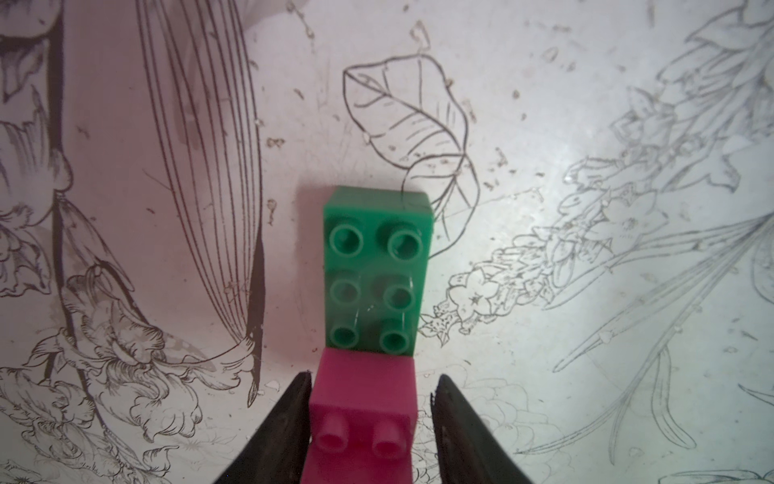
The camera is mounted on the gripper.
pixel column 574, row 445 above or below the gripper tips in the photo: below
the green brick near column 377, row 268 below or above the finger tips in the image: above
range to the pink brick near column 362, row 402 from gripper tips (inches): 0.8
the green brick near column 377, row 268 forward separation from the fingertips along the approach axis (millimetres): 8
